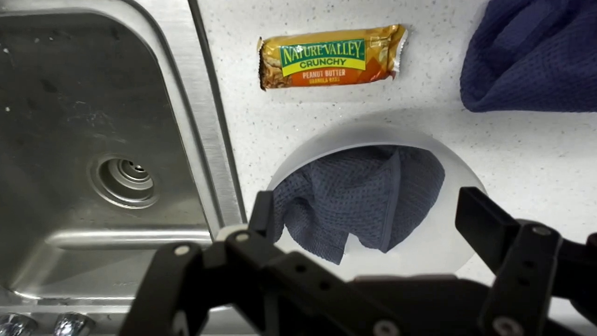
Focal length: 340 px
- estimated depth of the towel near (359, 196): 28.6 cm
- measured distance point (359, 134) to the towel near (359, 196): 5.2 cm
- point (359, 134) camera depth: 28.0 cm
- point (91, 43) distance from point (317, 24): 21.3 cm
